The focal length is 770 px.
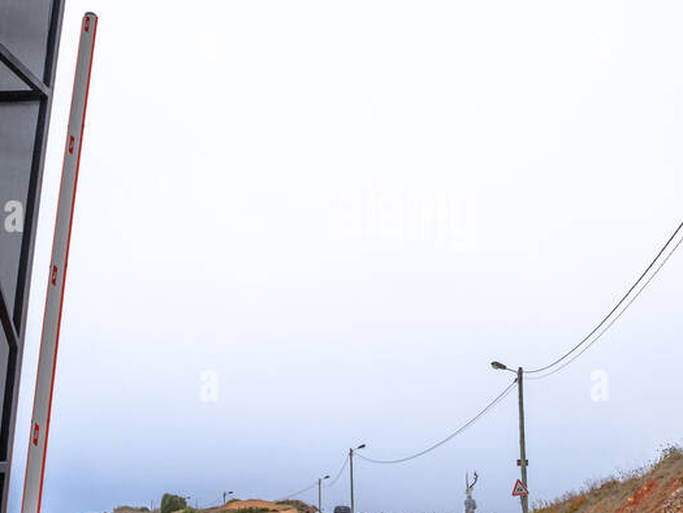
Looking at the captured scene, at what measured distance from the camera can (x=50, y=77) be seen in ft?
22.0

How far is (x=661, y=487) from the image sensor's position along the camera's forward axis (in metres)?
20.8

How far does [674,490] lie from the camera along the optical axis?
19551 millimetres

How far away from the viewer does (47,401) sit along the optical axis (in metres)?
5.35

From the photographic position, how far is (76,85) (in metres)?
5.79

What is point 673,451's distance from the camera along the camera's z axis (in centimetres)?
2513

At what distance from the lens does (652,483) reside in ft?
72.2
